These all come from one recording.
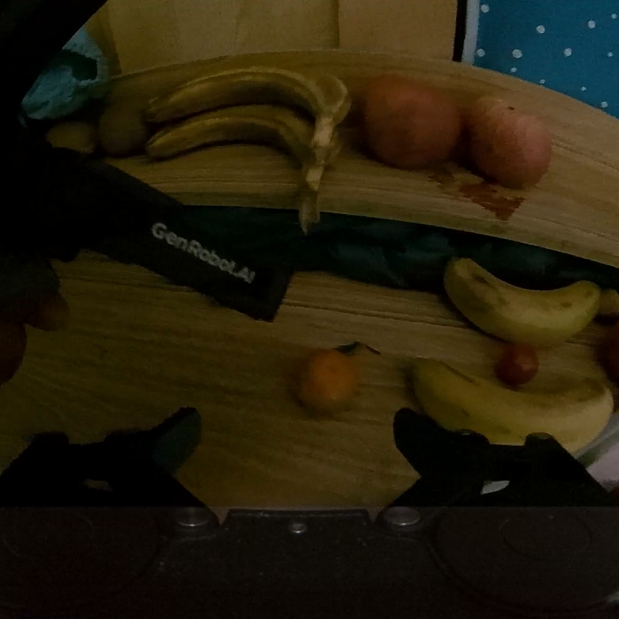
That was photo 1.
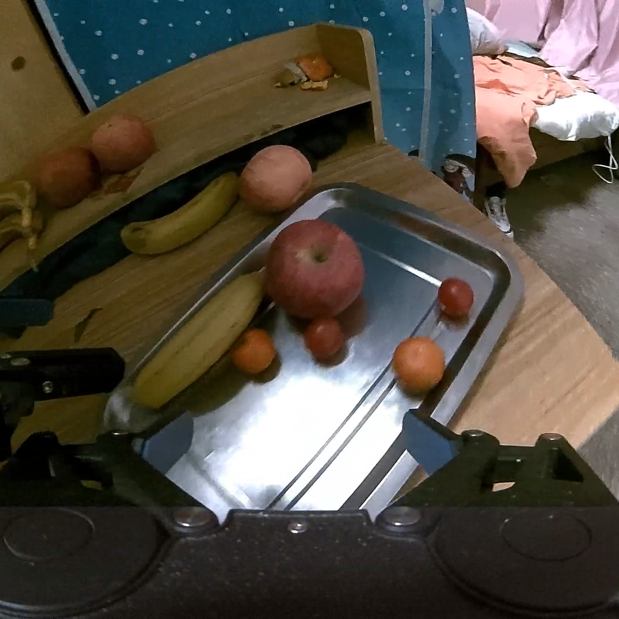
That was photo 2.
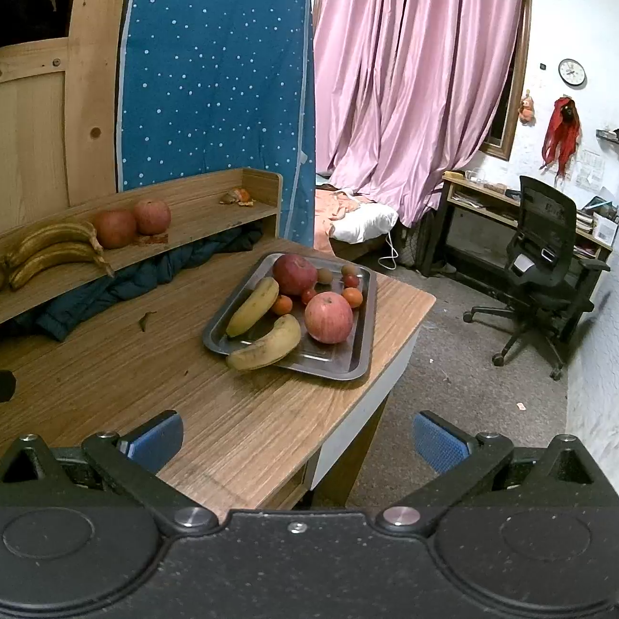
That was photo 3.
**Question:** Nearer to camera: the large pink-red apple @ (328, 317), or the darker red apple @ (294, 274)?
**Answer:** the large pink-red apple

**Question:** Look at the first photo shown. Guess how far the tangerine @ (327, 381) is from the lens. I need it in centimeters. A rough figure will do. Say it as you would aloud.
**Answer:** eighteen centimetres

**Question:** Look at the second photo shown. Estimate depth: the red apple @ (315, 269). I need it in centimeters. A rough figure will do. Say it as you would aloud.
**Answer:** twenty-two centimetres

